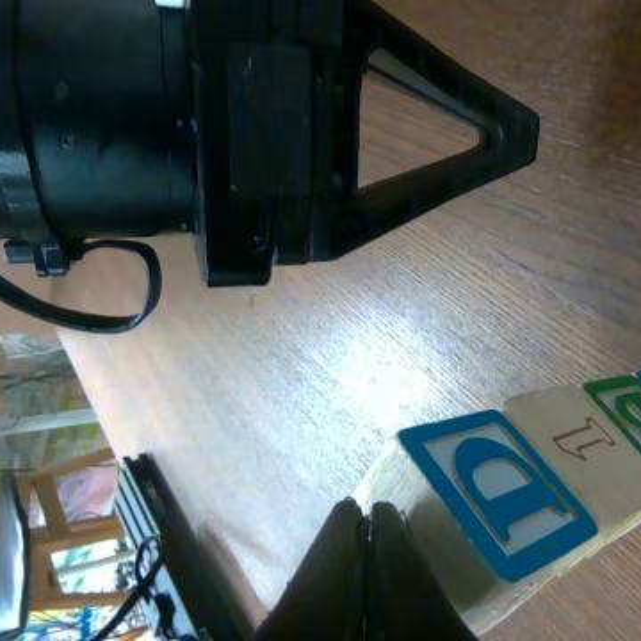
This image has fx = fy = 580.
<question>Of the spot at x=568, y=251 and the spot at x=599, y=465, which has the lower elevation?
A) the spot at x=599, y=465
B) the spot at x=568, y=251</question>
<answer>B</answer>
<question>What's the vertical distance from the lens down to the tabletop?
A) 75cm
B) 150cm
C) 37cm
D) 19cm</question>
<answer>D</answer>
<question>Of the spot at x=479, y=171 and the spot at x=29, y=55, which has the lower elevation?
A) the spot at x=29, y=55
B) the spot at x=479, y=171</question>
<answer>B</answer>
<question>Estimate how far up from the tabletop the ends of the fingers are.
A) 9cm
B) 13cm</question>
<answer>B</answer>
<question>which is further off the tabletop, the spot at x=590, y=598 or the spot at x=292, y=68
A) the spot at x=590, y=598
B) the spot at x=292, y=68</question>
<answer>B</answer>
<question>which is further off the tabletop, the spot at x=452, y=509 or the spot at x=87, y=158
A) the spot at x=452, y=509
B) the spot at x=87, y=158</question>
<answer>B</answer>
